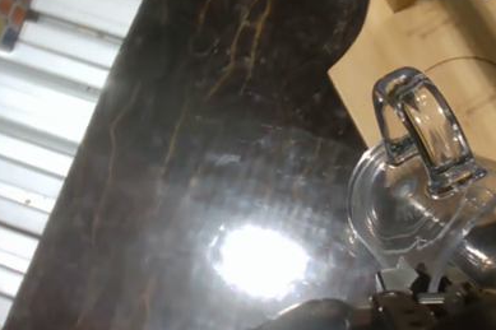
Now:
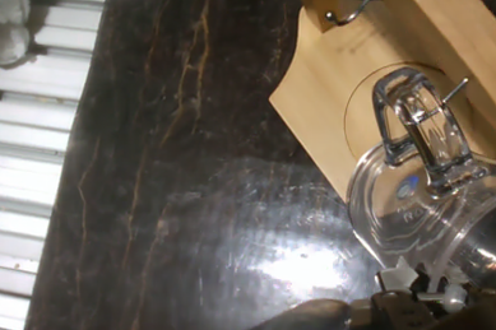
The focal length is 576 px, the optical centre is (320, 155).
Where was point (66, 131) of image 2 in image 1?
[104, 68]
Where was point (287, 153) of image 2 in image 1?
[337, 131]
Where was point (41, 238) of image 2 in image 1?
[59, 176]
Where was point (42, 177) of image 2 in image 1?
[69, 112]
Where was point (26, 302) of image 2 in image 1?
[33, 241]
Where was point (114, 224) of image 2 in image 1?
[142, 174]
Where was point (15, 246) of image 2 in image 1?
[30, 180]
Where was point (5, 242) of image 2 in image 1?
[21, 174]
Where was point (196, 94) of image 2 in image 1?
[250, 54]
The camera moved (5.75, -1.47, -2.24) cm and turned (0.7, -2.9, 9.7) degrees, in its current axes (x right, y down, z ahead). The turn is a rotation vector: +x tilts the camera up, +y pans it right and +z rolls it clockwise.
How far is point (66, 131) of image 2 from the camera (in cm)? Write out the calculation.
Match in image 1: (104, 68)
Lens distortion: small
Corrected for the turn = (104, 68) rotated by (-0.7, 2.9, -9.7) degrees = (126, 111)
Parallax in x = 126 - 66 = 60 px
Pixels from centre = 126 - 320 = -194 px
Depth = (focal length · move right - pixels from centre · move ahead) / parallax = (576 · 5.75 - (-194) · (-2.24)) / 60 = (3312 - 434.56) / 60 = 2877.44 / 60 = 48.0 cm
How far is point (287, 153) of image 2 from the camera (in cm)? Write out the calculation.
Match in image 1: (337, 131)
Lens distortion: small
Corrected for the turn = (337, 131) rotated by (-0.7, 2.9, -9.7) degrees = (362, 133)
Parallax in x = 362 - 287 = 75 px
Pixels from centre = 362 - 320 = 42 px
Depth = (focal length · move right - pixels from centre · move ahead) / parallax = (576 · 5.75 - 42 · (-2.24)) / 75 = (3312 - (-94.08)) / 75 = 3406.08 / 75 = 45.4 cm
